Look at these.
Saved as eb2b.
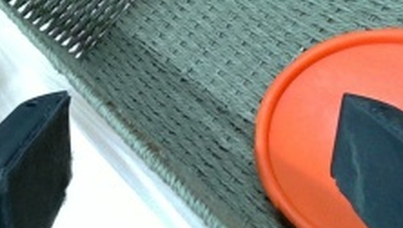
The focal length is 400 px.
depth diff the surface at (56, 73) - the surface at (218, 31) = 8 centimetres
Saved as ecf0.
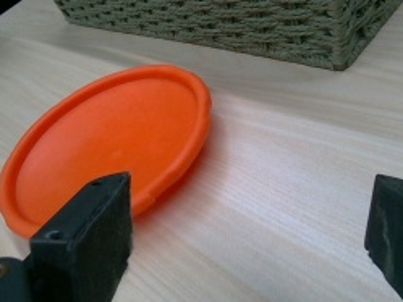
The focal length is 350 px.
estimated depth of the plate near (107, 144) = 25 centimetres
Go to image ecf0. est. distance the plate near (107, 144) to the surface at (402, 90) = 19 centimetres
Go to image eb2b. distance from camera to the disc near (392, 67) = 26 centimetres
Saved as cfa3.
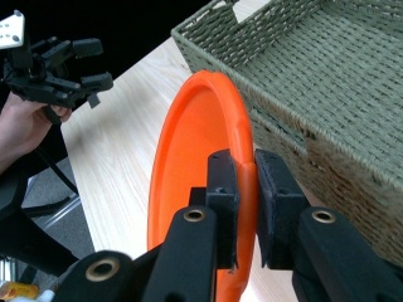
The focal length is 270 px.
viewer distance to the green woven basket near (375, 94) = 31 centimetres
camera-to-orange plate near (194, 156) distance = 21 centimetres
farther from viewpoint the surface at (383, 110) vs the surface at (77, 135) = the surface at (77, 135)
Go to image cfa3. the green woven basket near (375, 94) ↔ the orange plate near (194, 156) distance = 24 centimetres
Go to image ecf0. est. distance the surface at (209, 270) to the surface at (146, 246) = 4 centimetres
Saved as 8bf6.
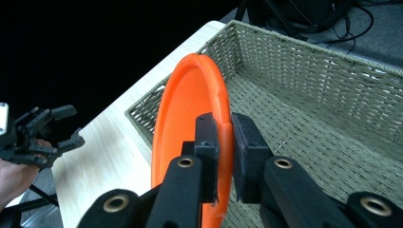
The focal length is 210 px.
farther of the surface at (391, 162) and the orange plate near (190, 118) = the surface at (391, 162)
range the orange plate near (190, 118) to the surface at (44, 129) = 38 centimetres
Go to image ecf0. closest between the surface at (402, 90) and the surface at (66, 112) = the surface at (402, 90)
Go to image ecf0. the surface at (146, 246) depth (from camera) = 19 centimetres
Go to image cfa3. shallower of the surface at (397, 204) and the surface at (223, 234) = the surface at (223, 234)
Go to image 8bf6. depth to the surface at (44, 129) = 42 centimetres
